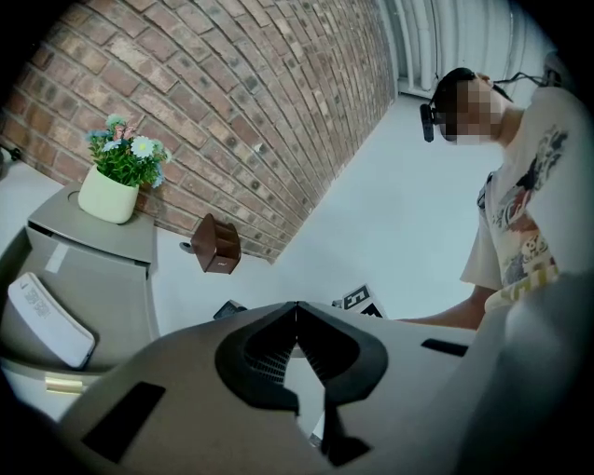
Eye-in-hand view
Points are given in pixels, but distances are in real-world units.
The point at (x=238, y=147) and the point at (x=328, y=234): distance? Answer: about 62.6 cm
Does the camera see the point at (x=194, y=289) at a greater distance than the point at (x=238, y=147)? True or false? Answer: false
What's the 3D distance the point at (x=241, y=279) to the point at (x=379, y=175)? Answer: about 94.1 cm
the point at (x=241, y=279) or the point at (x=379, y=175) nearer to camera Answer: the point at (x=241, y=279)
